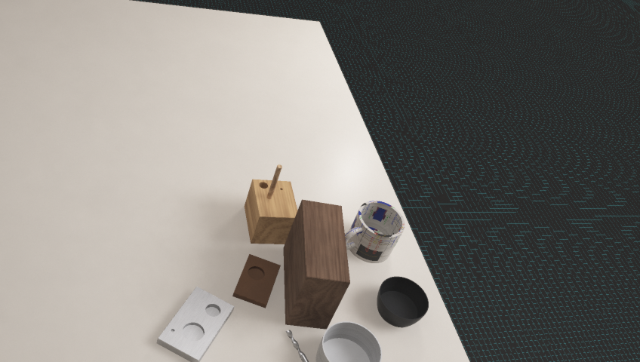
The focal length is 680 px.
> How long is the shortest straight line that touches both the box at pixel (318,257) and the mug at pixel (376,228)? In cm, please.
approx. 2 cm
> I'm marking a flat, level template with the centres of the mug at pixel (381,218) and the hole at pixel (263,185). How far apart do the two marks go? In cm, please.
approx. 19 cm
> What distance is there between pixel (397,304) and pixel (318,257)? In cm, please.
approx. 19 cm
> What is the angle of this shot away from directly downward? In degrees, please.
approx. 49 deg
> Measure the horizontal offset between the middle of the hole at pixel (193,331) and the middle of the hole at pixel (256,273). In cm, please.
approx. 14 cm
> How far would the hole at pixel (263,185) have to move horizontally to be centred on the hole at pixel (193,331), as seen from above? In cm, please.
approx. 25 cm
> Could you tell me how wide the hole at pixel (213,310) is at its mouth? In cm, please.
approx. 2 cm
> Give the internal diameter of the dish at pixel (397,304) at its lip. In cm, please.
approx. 7 cm
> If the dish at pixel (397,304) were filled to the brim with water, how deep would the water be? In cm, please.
approx. 3 cm
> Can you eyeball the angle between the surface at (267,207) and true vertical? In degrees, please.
approx. 90 deg
